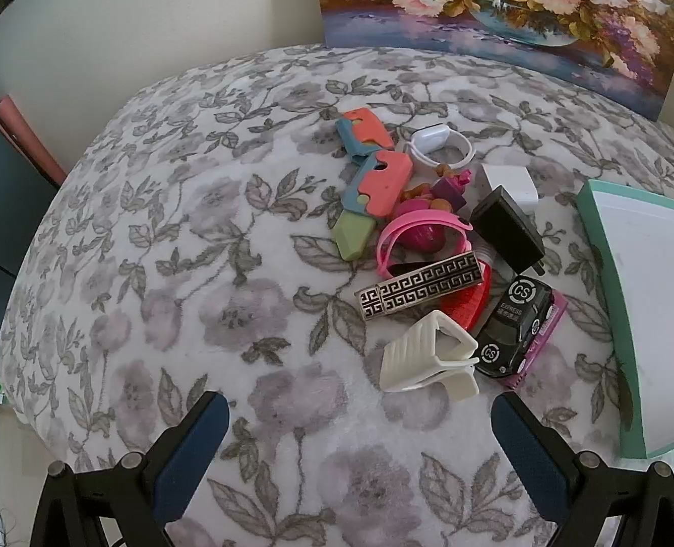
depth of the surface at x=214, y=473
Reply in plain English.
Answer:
From where the picture was taken, the surface at x=214, y=473 is about 171 mm away.
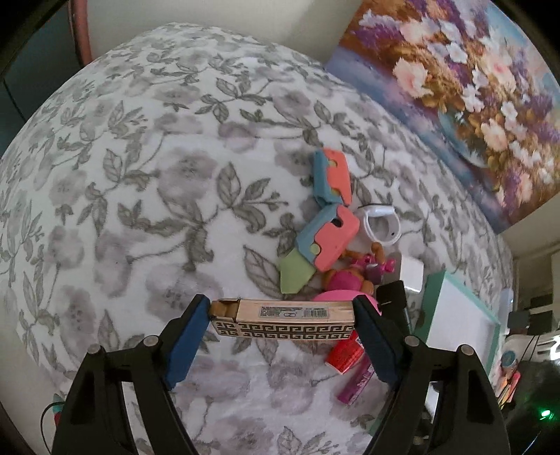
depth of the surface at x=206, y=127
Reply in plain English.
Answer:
From where the picture was taken, the surface at x=206, y=127 is about 220 mm away.
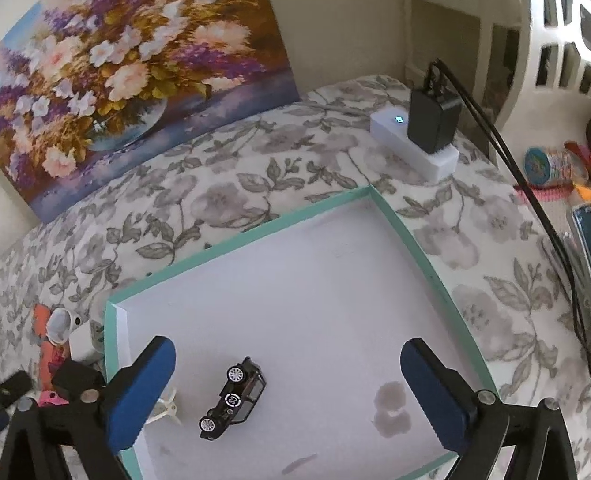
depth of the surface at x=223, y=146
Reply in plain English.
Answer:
From where the picture was taken, the surface at x=223, y=146 is about 371 mm away.
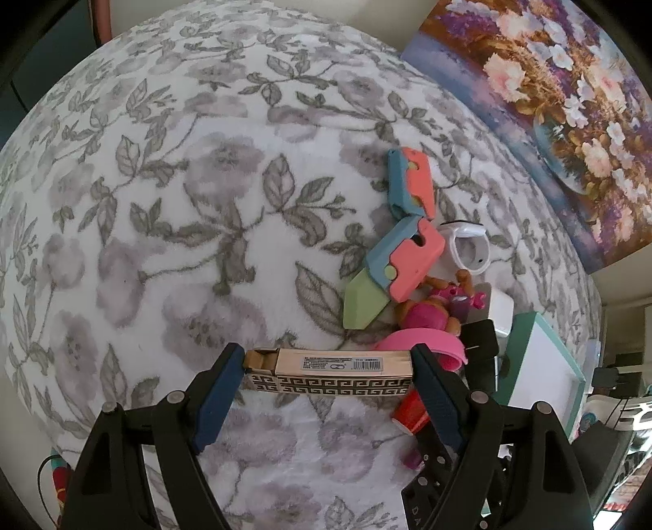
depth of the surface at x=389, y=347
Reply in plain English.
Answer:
From where the picture was taken, the surface at x=389, y=347 is about 146 mm away.
